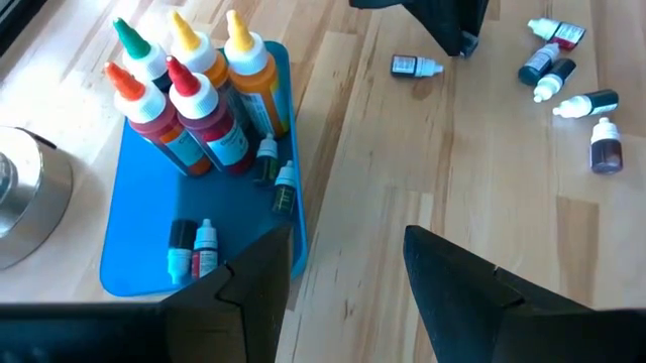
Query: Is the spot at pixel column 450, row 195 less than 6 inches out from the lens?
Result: No
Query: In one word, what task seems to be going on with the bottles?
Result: Sorting
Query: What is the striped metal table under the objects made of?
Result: The table isn't striped metal; its surface is light-coloured wood.
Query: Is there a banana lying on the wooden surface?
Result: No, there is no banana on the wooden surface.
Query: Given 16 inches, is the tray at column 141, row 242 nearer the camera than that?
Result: Yes
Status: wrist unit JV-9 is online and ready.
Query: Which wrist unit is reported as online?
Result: The wrist unit reported as online is JV-9.
